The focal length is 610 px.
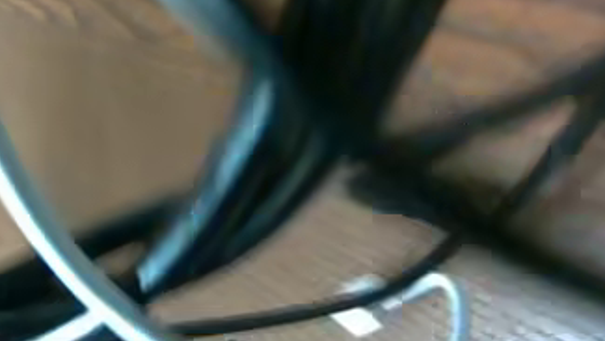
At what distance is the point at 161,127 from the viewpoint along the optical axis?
0.294 meters

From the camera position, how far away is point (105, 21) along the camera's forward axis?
1.128 feet

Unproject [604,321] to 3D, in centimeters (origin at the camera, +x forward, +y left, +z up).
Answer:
(15.5, -6.9, -3.5)

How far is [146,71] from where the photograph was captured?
1.008ft

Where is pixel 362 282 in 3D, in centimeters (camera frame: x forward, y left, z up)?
(20.3, -1.8, -3.7)

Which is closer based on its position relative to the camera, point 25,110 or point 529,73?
point 529,73

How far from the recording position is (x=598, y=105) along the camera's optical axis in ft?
0.523

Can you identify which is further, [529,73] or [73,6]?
[73,6]

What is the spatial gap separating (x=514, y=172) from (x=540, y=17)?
4.0 cm

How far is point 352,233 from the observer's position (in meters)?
0.207

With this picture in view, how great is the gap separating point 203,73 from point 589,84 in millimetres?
159

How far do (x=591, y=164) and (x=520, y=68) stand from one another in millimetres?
31

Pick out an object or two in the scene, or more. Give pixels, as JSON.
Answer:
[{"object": "black cable", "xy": [360, 27]}]

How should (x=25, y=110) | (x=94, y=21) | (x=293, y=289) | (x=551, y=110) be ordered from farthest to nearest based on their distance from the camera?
1. (x=25, y=110)
2. (x=94, y=21)
3. (x=293, y=289)
4. (x=551, y=110)

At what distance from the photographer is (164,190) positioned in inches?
11.33

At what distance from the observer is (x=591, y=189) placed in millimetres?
159

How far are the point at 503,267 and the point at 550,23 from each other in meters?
0.064

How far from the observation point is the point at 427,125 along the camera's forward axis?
7.52 inches
